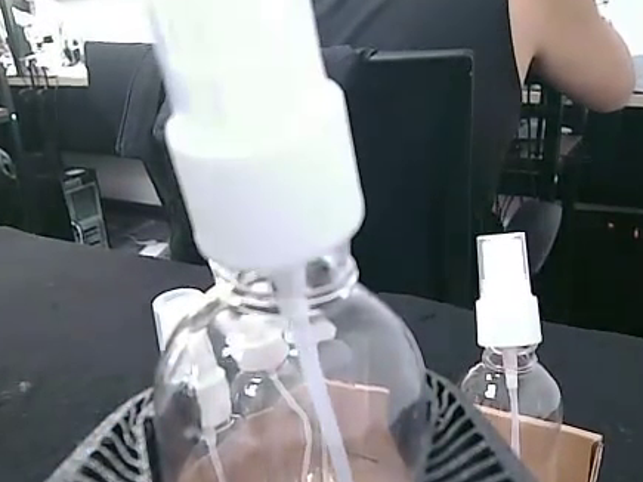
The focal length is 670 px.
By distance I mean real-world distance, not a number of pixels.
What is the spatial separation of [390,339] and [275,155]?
0.125 ft

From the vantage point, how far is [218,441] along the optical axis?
0.337 ft

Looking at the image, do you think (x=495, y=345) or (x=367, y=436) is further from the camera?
(x=495, y=345)

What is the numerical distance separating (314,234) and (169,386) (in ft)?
0.12

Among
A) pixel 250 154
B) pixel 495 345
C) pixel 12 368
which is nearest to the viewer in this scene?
pixel 250 154

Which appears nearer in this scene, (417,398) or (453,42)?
(417,398)

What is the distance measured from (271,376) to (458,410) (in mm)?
32

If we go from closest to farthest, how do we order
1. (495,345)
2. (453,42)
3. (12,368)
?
(495,345), (12,368), (453,42)

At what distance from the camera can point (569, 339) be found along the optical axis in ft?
1.45

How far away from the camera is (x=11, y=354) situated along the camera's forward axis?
1.606 feet

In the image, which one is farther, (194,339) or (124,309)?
(124,309)

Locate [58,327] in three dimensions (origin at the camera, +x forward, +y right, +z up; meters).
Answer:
(0.518, -0.204, -0.067)

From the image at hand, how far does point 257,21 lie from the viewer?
0.08 meters

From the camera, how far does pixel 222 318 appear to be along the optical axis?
103mm

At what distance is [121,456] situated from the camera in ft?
0.34

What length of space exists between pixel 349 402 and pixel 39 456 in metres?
0.34

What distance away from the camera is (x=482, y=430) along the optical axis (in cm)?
10.4

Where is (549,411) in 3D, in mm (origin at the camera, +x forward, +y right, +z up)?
(255, 87, -65)

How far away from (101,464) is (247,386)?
0.02 m

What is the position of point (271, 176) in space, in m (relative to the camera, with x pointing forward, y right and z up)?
(0.087, -0.007, 0.008)

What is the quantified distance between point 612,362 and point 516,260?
209 mm

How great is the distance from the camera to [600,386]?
0.39 m

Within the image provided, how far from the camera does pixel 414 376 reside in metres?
0.11
